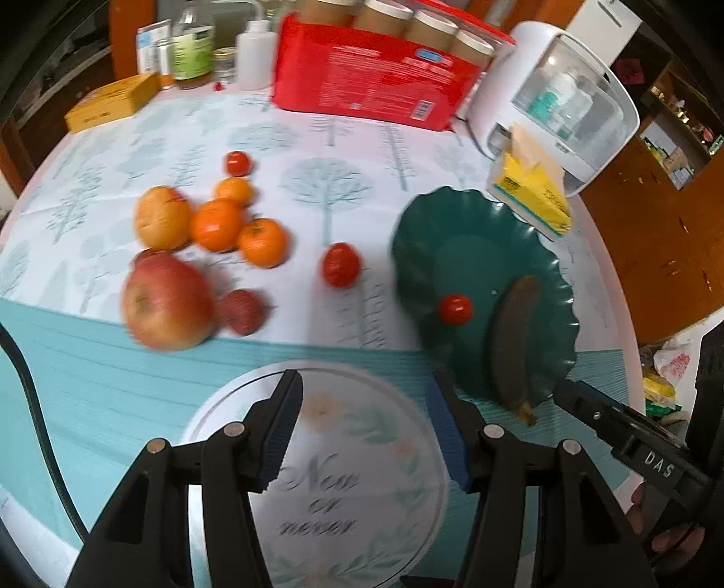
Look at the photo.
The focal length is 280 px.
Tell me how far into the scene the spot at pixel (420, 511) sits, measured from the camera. approximately 6.7 in
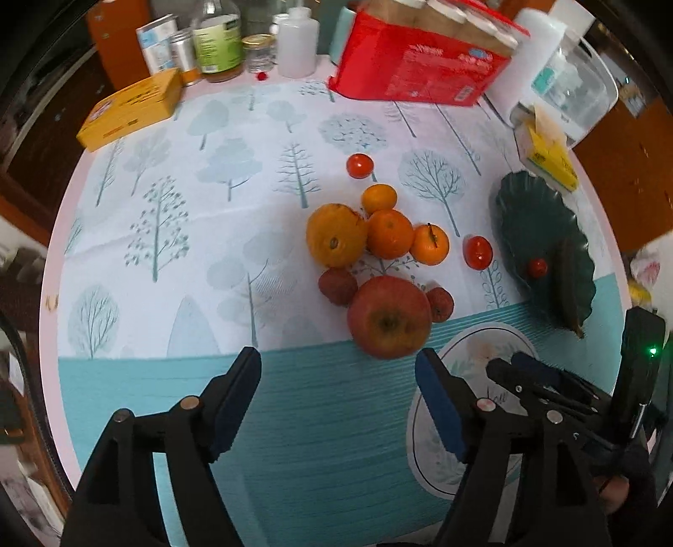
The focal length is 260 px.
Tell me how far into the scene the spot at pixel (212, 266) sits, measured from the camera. approximately 8.8 in
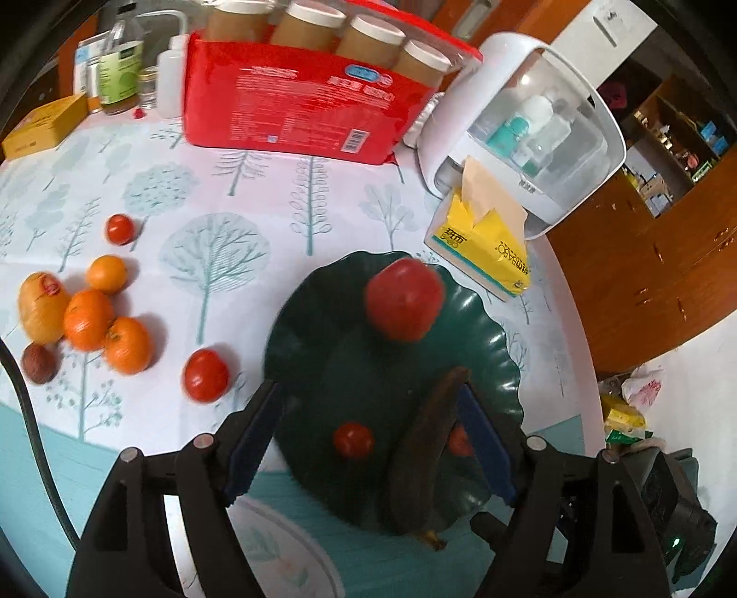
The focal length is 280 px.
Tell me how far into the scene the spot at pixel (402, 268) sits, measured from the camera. approximately 7.7 in
